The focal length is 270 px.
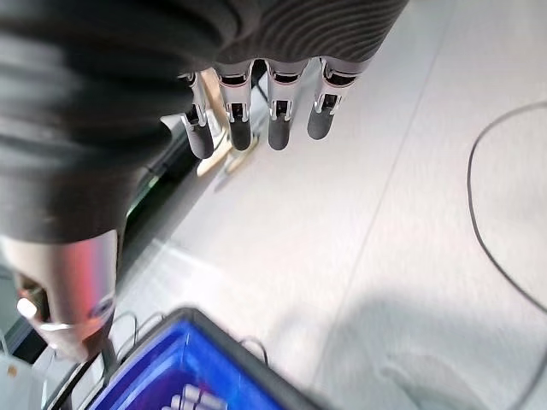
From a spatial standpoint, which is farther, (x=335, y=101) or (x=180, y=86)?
(x=335, y=101)

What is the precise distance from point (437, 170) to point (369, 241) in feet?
0.656

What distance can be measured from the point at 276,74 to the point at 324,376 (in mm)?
472

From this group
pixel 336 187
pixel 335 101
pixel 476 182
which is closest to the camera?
pixel 335 101

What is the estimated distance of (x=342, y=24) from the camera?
0.236 ft

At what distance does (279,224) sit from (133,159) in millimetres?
729

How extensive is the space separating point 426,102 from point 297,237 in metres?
0.472

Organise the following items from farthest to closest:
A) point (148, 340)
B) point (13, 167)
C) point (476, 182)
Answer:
point (476, 182)
point (148, 340)
point (13, 167)

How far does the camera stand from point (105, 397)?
0.856 ft

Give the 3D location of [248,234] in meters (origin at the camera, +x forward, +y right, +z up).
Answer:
(0.847, -0.037, -0.054)

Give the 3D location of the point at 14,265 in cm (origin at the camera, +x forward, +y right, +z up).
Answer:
(5.3, -4.8, -0.9)

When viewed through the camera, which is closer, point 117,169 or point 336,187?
point 117,169

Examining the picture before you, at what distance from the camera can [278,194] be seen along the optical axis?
869 millimetres

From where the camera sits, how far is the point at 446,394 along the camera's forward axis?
1.136 ft

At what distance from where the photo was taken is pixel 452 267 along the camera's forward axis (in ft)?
1.433

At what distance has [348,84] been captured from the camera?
129 millimetres

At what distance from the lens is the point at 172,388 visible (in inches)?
10.27

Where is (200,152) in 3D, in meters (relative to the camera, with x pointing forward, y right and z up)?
(0.170, -0.037, 0.041)

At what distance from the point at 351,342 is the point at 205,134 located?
43.7 cm

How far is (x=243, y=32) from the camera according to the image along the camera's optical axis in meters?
0.065

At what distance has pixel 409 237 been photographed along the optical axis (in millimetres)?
505
